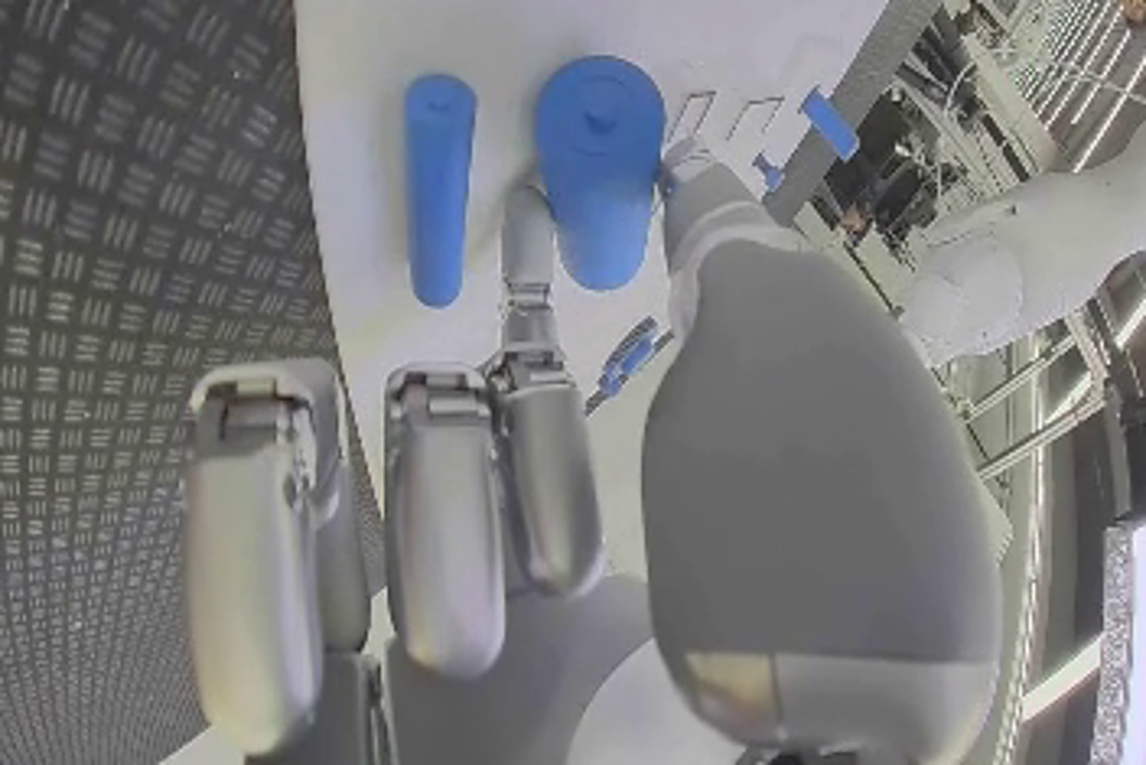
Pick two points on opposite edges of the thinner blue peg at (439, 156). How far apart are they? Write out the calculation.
Physical size ≈ 4.8 cm
Opposite edges: (439, 76), (439, 307)
Size in pixels = 307 - 76 = 231 px
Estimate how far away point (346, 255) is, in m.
0.096
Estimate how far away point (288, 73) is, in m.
0.061
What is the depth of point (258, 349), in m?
0.094
